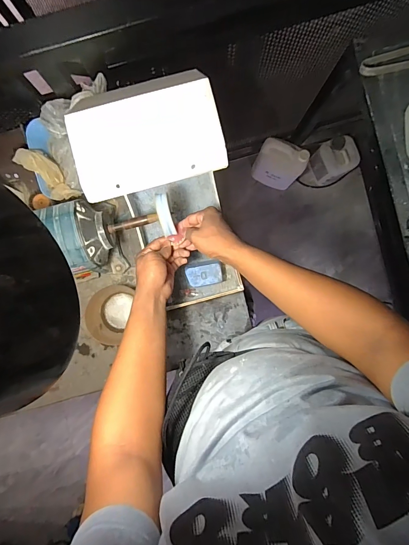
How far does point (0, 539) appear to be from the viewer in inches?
52.03

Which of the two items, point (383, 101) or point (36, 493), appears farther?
point (36, 493)

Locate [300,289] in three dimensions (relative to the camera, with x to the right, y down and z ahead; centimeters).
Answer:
(13.8, 2.5, 45.8)

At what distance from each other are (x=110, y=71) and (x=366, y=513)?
0.762 m

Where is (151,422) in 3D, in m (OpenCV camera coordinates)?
(-0.072, 0.204, 0.434)

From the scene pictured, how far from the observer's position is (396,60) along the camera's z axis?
736 mm

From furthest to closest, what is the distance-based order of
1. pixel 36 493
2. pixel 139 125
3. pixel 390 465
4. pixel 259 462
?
pixel 36 493 → pixel 139 125 → pixel 259 462 → pixel 390 465

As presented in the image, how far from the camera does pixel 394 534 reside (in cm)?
20.5

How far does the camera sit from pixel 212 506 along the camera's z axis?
283 mm

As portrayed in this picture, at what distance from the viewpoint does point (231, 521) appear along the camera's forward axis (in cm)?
26.2

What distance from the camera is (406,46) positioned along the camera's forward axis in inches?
28.93

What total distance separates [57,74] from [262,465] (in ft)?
2.406

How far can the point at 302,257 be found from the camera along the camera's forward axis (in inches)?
56.10

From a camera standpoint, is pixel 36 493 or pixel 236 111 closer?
pixel 236 111

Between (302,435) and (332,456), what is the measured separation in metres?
0.040

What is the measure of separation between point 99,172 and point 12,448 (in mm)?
1517

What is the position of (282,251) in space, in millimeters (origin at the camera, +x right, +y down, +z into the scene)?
(352, -93, 1450)

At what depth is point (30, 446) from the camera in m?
1.408

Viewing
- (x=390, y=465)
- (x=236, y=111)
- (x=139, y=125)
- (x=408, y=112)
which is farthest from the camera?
(x=236, y=111)

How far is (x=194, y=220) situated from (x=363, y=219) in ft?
3.437

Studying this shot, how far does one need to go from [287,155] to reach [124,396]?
102.6cm

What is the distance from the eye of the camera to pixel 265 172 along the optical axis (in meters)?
1.264
